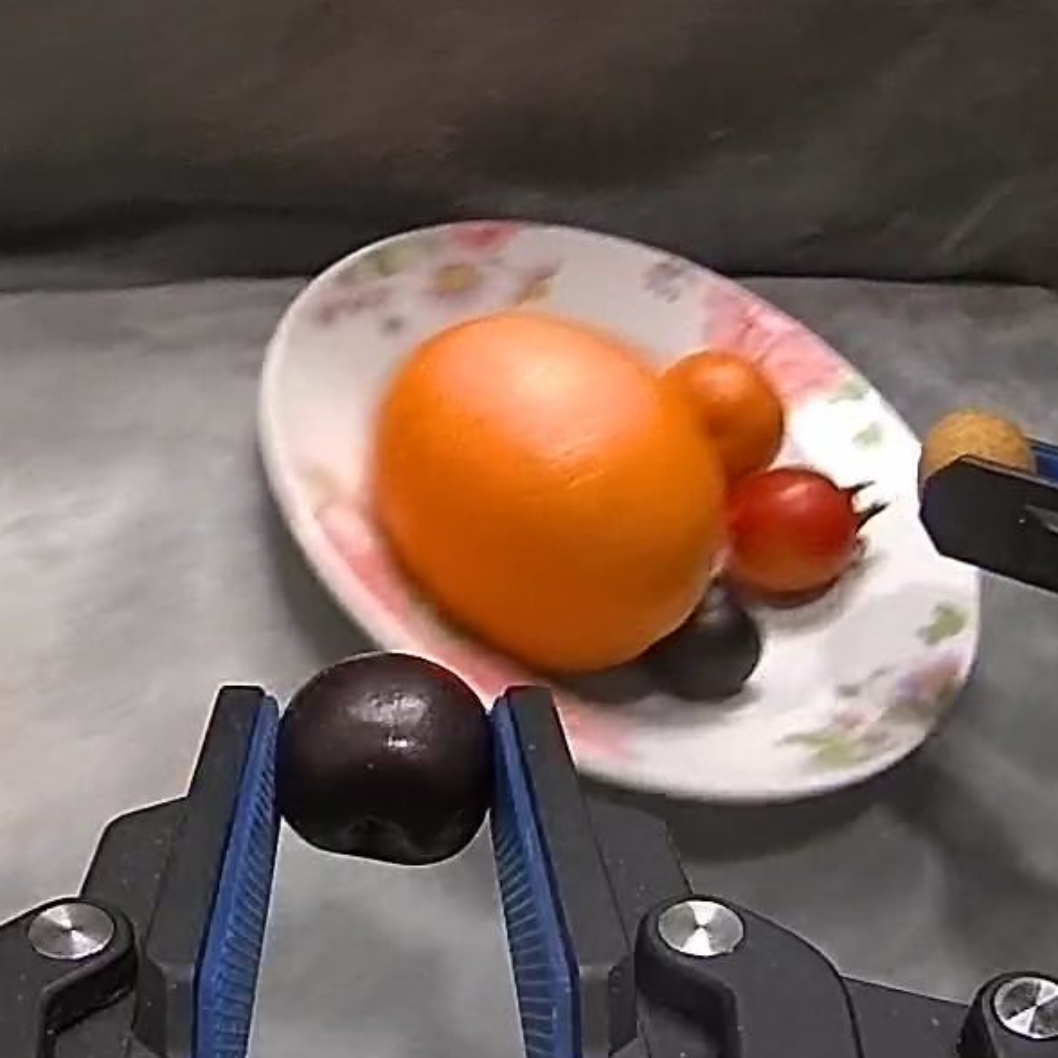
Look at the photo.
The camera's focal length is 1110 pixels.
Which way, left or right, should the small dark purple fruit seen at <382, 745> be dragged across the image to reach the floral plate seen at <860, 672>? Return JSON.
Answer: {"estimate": "right"}
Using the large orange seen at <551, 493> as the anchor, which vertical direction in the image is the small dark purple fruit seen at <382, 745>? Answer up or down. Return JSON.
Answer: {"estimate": "down"}
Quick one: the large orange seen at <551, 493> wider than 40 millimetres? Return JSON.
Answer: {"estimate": true}
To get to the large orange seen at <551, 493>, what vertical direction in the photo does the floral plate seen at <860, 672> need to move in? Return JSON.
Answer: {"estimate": "up"}
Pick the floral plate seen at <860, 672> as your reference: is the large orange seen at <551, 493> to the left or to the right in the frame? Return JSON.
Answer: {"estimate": "left"}
